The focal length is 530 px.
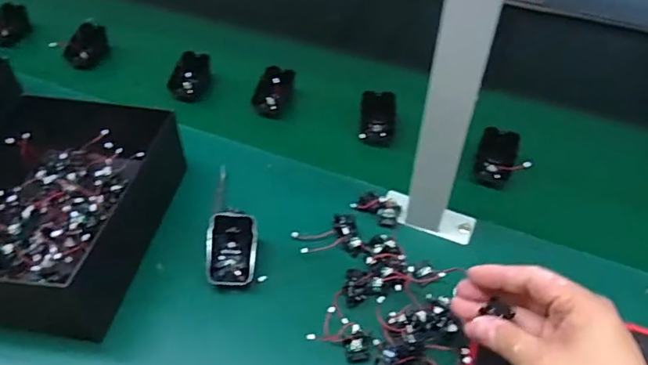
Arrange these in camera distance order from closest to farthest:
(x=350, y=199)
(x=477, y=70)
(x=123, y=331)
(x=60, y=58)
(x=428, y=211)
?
(x=477, y=70)
(x=123, y=331)
(x=428, y=211)
(x=350, y=199)
(x=60, y=58)

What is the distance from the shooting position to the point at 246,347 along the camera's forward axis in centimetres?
50.2

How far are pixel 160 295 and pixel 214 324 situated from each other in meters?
0.06

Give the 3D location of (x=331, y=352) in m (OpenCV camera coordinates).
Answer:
(0.007, 0.162, 0.503)

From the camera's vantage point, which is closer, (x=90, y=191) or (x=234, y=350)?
(x=234, y=350)

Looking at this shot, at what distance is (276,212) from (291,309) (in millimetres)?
114

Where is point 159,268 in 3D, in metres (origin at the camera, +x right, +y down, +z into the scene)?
(-0.167, 0.087, 0.534)

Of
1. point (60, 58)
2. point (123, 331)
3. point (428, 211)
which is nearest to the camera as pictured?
point (123, 331)

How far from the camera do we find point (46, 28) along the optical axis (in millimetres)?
841

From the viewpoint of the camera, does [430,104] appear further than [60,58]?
No

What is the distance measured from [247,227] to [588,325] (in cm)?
31.3

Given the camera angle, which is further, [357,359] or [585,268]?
[585,268]

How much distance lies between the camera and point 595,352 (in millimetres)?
325

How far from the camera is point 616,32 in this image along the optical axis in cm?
87.1

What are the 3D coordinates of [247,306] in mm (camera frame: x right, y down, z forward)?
(-75, 121, 514)

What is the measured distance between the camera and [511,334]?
1.221 ft

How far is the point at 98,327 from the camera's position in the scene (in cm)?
47.4

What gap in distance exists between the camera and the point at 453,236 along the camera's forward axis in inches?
21.96

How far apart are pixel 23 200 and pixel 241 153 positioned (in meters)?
0.24

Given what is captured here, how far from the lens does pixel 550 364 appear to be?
336 mm

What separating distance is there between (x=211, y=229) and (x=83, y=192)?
159mm

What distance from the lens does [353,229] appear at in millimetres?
553

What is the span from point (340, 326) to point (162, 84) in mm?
436
